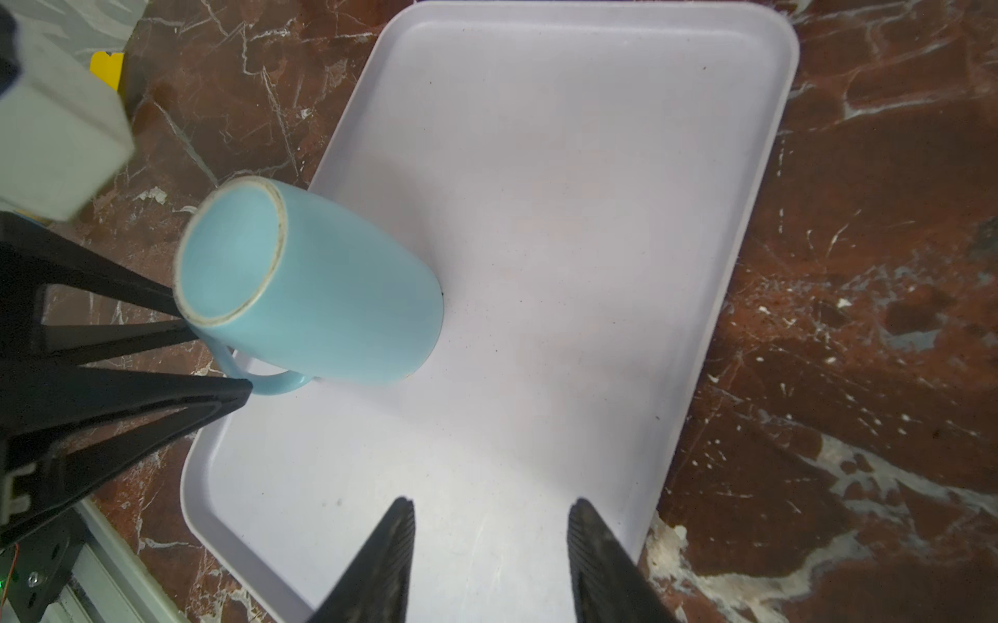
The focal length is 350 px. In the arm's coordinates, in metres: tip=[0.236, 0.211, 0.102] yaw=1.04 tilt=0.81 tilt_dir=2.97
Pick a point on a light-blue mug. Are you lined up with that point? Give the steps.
Light-blue mug: pixel (324, 301)
Going straight down, the gripper lands at: (543, 469)
Gap right in the image ≈ -0.069 m
Gap up in the image ≈ 0.066 m
Image right, in the arm's axes = (cos(yaw), sin(yaw)) = (cos(1.04), sin(1.04)) = (0.506, 0.862)
Image up, in the arm's axes = (-sin(yaw), cos(yaw)) = (-0.862, 0.506)
Move = gap right × image right + gap up × image up = -0.069 × (0.506, 0.862) + 0.066 × (-0.862, 0.506) = (-0.092, -0.026) m
Target = tip + move = (0.236, 0.211) + (-0.092, -0.026) = (0.144, 0.185) m
Distance to move = √((-0.092)² + (-0.026)²) = 0.096 m
Lined up (within 0.02 m)? 0.096 ≥ 0.02, so no
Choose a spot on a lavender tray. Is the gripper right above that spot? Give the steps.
Lavender tray: pixel (594, 162)
Going straight down, the gripper lands at: (543, 469)
Gap right in the image ≈ 0.039 m
Gap up in the image ≈ 0.157 m
Image right, in the arm's axes = (cos(yaw), sin(yaw)) = (cos(1.04), sin(1.04)) = (0.506, 0.862)
Image up, in the arm's axes = (-sin(yaw), cos(yaw)) = (-0.862, 0.506)
Move = gap right × image right + gap up × image up = 0.039 × (0.506, 0.862) + 0.157 × (-0.862, 0.506) = (-0.116, 0.113) m
Target = tip + move = (0.236, 0.211) + (-0.116, 0.113) = (0.120, 0.324) m
Distance to move = √((-0.116)² + 0.113²) = 0.162 m
Lined up (within 0.02 m)? 0.162 ≥ 0.02, so no
